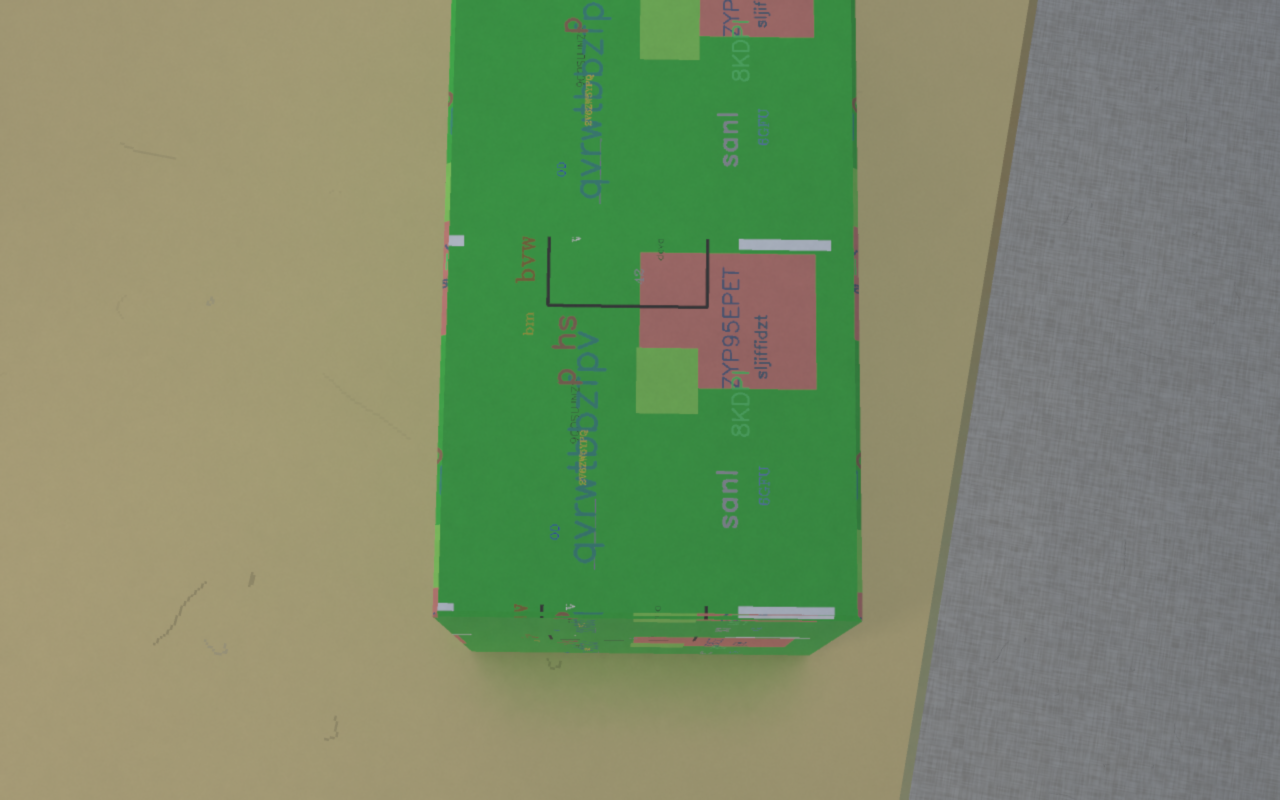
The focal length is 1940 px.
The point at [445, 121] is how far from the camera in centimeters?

37.8 centimeters

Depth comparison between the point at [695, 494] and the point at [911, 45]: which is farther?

The point at [911, 45]

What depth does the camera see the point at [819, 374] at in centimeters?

28.7 centimeters

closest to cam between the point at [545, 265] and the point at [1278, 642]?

The point at [545, 265]

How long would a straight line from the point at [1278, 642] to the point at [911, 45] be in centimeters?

88.3 centimeters

